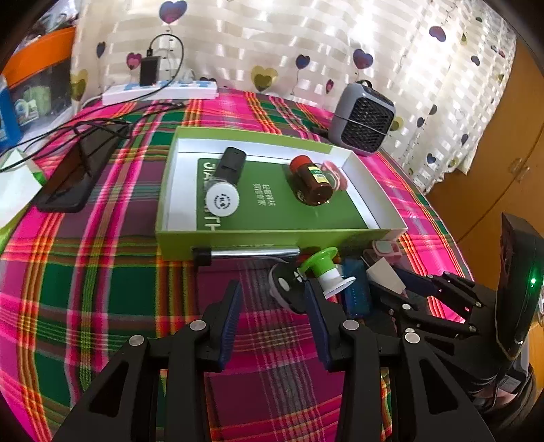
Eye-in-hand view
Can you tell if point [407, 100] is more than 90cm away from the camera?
No.
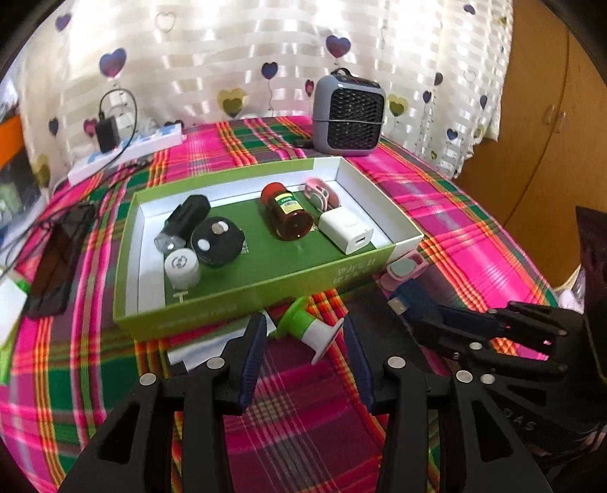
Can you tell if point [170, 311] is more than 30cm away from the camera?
No.
